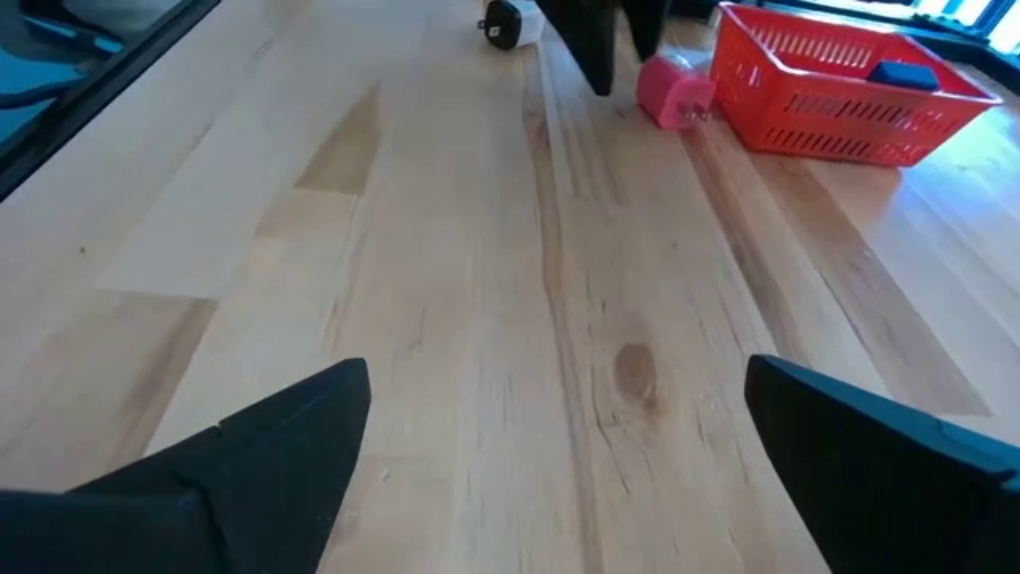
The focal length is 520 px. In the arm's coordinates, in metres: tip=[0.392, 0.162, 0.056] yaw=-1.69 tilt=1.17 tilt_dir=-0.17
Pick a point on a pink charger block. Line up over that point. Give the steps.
Pink charger block: pixel (674, 88)
Going straight down, the gripper lands at: (534, 506)
Gap right in the image: about 0.089 m
Gap up in the image: about 0.254 m
Image right, in the arm's axes = (cos(yaw), sin(yaw)) = (cos(-1.69), sin(-1.69)) = (-0.119, -0.993)
Image up, in the arm's axes = (-sin(yaw), cos(yaw)) = (0.993, -0.119)
Move = gap right * image right + gap up * image up = 0.089 * (-0.119, -0.993) + 0.254 * (0.993, -0.119) = (0.242, -0.119) m
Goal = tip + move = (0.392, 0.162) + (0.242, -0.119) = (0.634, 0.043) m
Distance to move = sqrt(0.242^2 + (-0.119)^2) = 0.270 m
Lined up before moving (within 0.02 m)? 0.270 >= 0.02, so no
